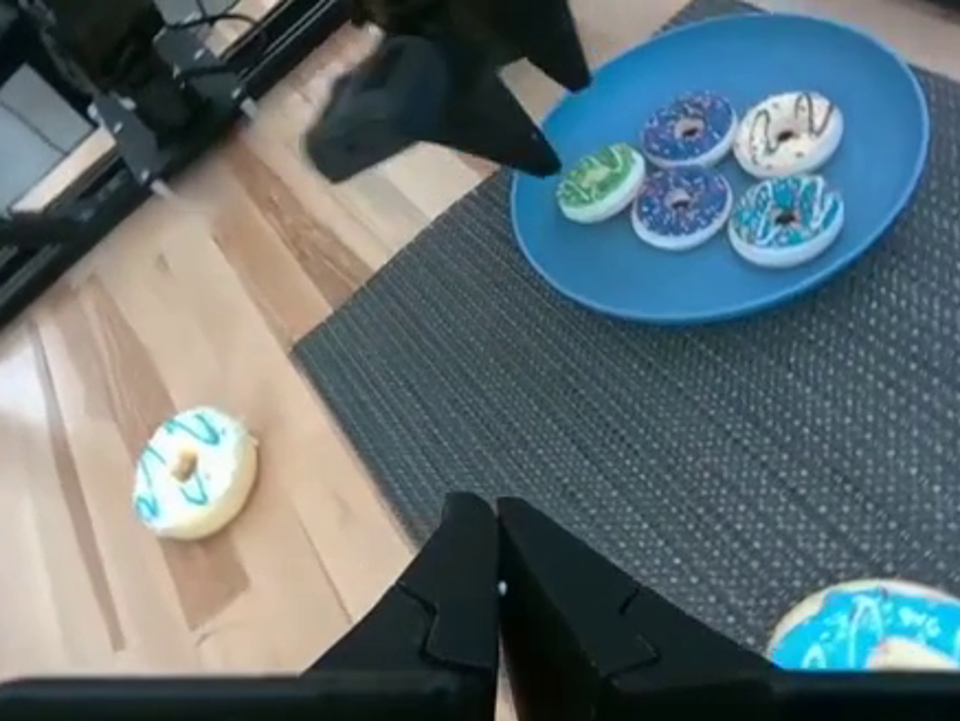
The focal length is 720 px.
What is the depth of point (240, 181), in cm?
60.8
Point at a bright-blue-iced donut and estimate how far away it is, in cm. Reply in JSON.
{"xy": [789, 216], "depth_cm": 33.8}
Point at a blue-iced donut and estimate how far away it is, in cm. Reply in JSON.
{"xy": [688, 135], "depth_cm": 38.9}
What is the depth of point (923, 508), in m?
0.28
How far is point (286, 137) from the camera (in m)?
0.61
